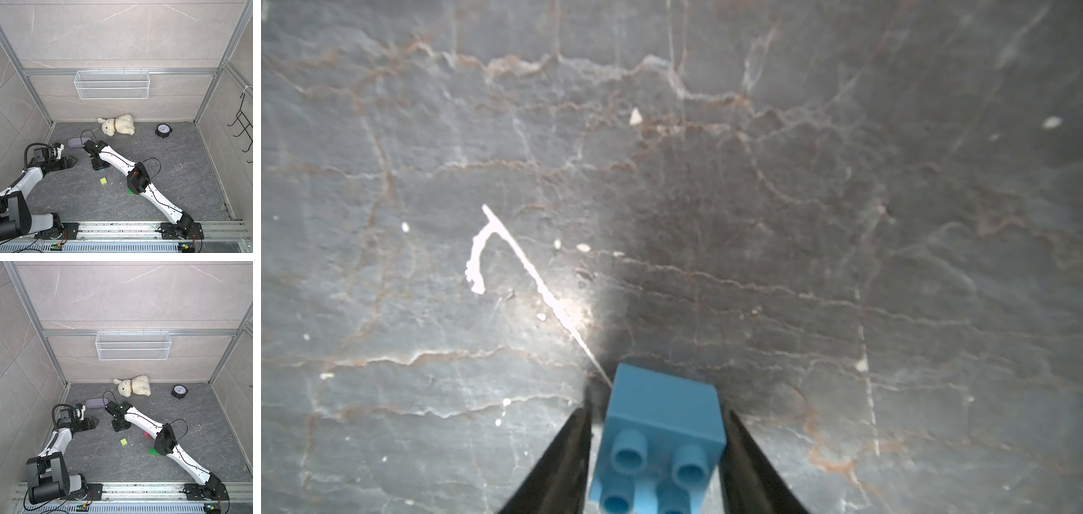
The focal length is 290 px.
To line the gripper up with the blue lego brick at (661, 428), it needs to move 1 mm right.
